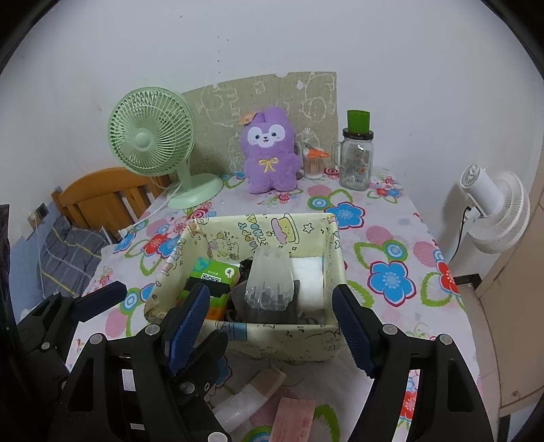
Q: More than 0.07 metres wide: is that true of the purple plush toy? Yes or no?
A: Yes
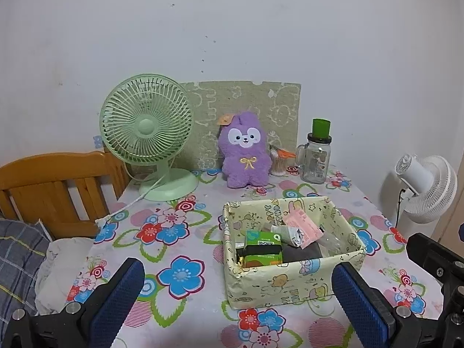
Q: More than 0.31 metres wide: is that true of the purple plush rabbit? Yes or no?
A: No
